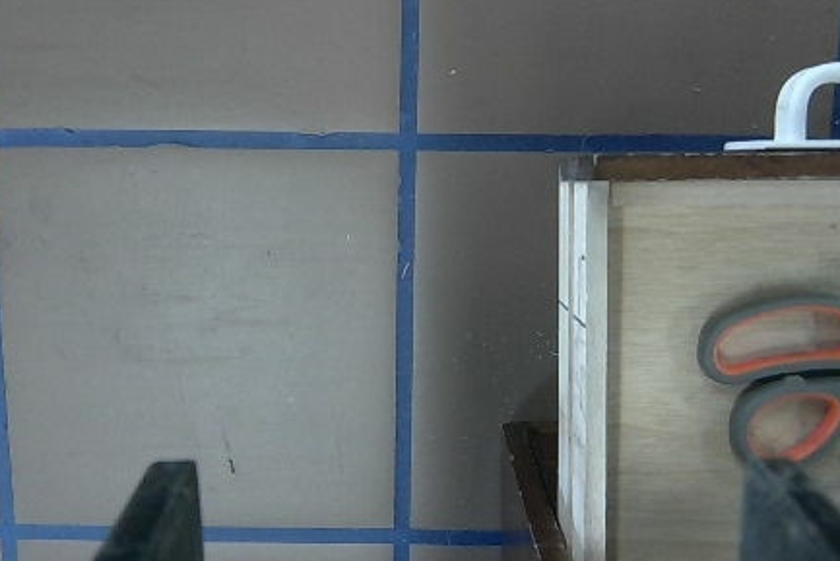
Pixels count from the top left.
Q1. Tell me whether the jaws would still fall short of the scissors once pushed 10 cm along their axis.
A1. Yes.

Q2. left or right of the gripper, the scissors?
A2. Right!

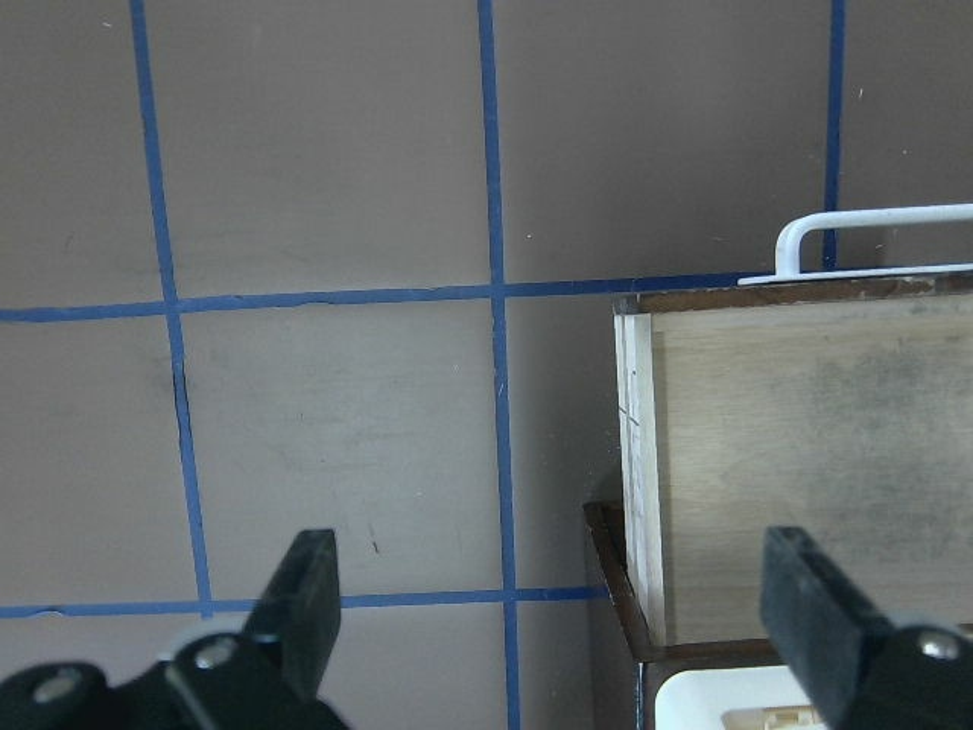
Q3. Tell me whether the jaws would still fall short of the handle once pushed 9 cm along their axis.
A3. Yes.

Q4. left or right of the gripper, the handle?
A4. Right!

